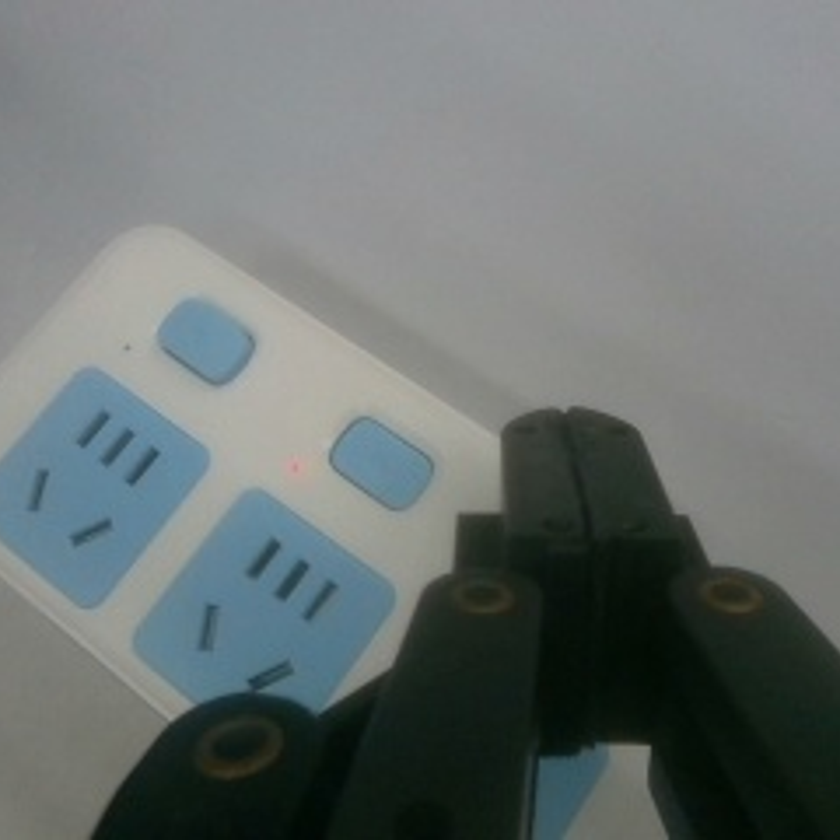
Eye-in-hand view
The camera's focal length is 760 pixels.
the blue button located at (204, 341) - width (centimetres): 1.2
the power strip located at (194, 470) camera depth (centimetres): 13.7
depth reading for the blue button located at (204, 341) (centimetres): 14.3
